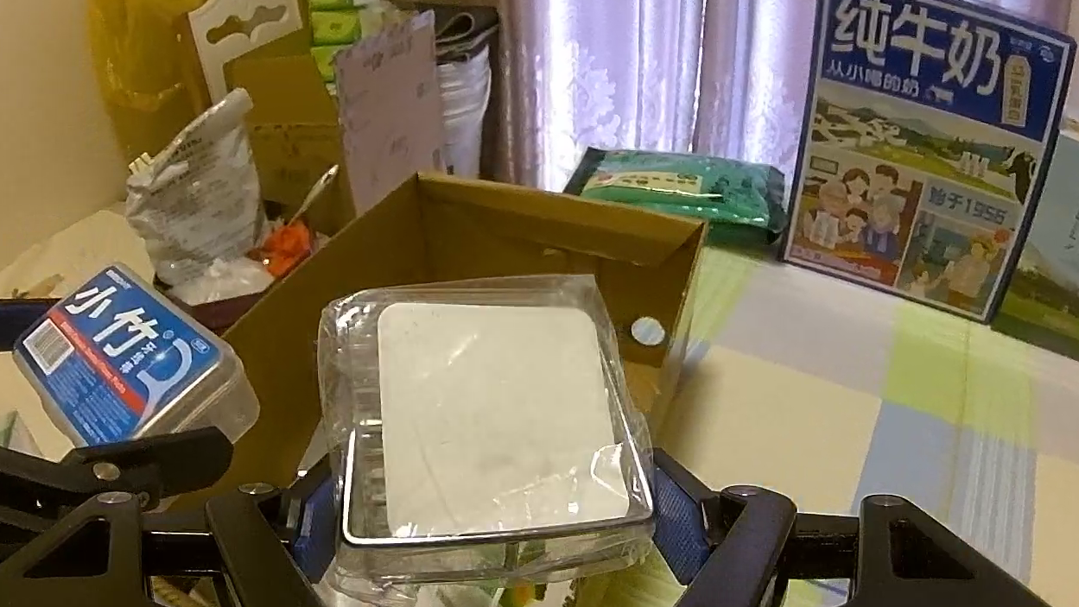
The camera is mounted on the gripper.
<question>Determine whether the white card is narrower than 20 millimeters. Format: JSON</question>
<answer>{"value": false}</answer>
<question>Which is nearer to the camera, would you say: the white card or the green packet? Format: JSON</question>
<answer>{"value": "white card"}</answer>
